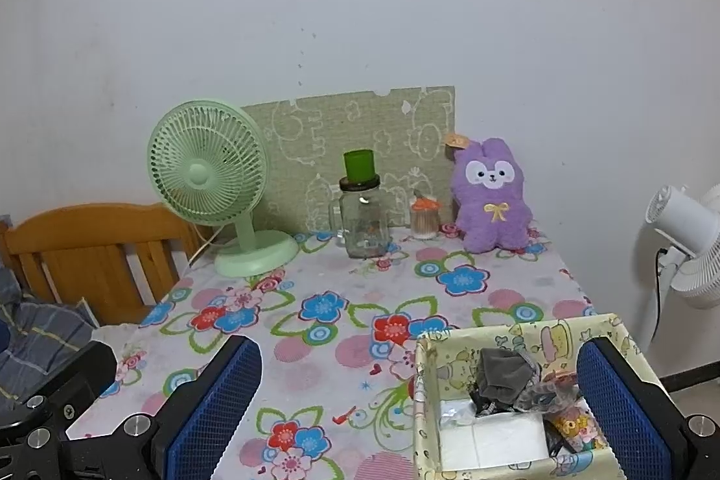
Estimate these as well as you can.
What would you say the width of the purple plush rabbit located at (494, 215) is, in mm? Maybe 120 millimeters.
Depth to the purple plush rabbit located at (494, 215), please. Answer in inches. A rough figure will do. Its depth is about 27 inches.
